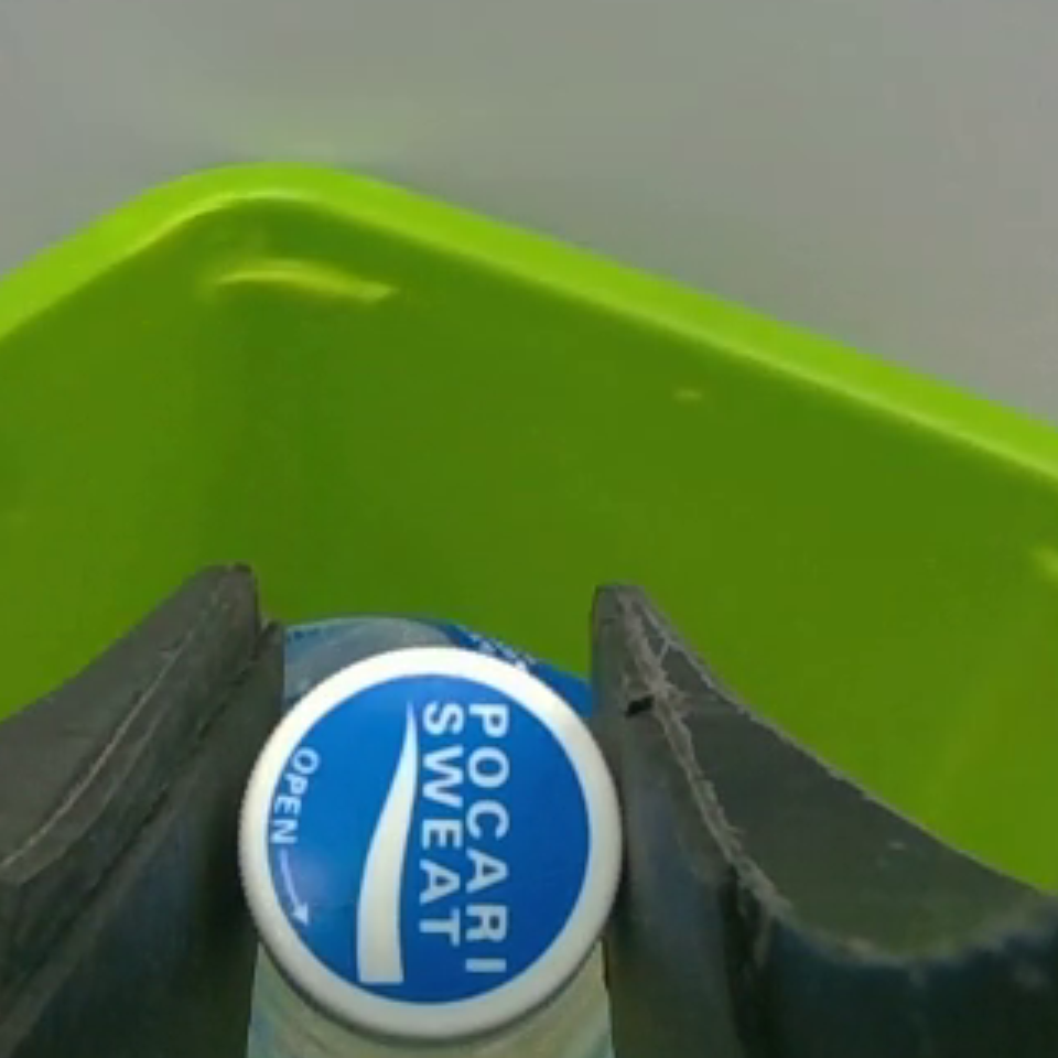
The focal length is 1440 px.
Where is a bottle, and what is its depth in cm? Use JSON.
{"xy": [431, 814], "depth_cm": 10.6}
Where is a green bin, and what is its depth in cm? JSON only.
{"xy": [315, 378], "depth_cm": 39.8}
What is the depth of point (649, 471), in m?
0.36
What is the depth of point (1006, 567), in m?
0.32
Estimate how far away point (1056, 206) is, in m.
0.38
